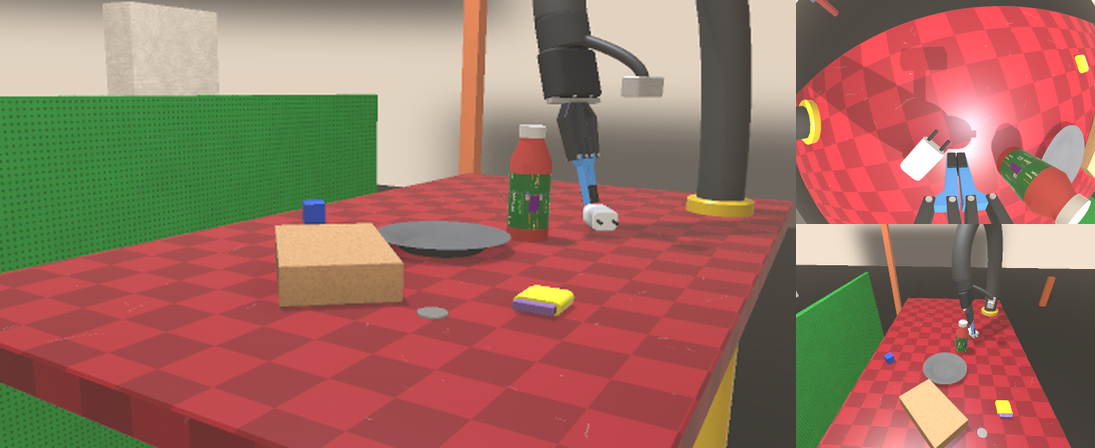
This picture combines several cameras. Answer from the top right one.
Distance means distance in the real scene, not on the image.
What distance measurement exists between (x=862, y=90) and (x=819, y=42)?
1.70 metres

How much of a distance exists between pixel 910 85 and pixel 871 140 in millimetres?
97

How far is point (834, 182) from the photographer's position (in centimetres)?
16.6

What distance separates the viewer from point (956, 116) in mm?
163

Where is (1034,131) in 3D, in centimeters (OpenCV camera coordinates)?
(13.5, 2.9, 16.3)

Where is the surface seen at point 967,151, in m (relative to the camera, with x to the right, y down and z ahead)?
(0.029, 0.052, 0.164)

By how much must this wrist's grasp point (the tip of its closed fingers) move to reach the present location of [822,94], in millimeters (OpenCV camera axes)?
(-237, -80, 35)

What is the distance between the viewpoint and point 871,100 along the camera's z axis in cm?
16.2

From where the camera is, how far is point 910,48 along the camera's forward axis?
0.16 metres

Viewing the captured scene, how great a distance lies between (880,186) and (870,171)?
2.9 centimetres

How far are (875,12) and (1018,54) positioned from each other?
1332 mm

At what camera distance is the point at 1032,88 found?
0.16m

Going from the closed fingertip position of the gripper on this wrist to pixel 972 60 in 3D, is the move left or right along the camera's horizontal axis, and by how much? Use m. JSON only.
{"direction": "right", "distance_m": 0.026}

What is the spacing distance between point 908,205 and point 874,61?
22.9 centimetres

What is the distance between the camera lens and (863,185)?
16.6 cm

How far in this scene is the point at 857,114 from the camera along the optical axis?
163 millimetres

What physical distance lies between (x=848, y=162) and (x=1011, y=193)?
27.9 centimetres

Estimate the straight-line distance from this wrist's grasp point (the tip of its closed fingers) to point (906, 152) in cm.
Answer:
7.4

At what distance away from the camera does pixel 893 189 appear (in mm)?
165

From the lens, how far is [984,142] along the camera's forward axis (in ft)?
0.54

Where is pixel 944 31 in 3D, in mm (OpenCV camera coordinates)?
(-1, -114, 160)
